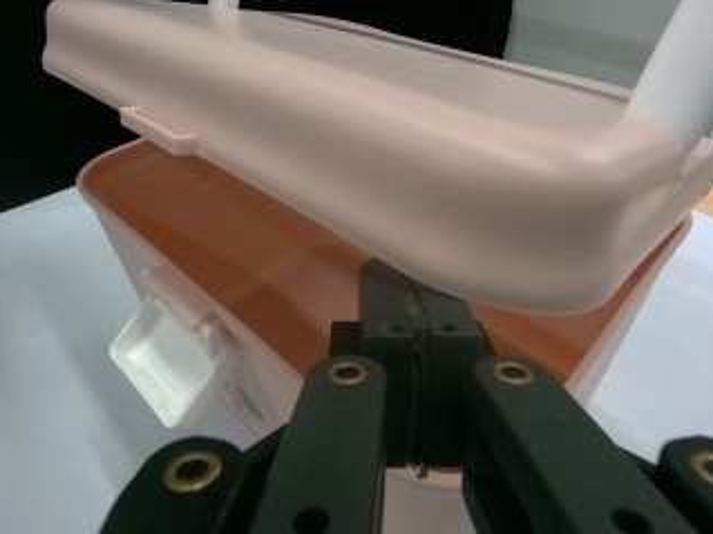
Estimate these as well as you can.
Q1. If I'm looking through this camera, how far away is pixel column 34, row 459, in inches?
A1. 9.9

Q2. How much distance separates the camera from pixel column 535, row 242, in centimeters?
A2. 6.9

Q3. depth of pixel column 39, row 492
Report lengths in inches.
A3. 9.4

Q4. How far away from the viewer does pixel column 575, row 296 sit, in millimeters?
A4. 72

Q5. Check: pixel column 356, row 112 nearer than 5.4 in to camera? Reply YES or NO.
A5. YES.

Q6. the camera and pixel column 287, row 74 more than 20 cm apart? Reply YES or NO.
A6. NO.

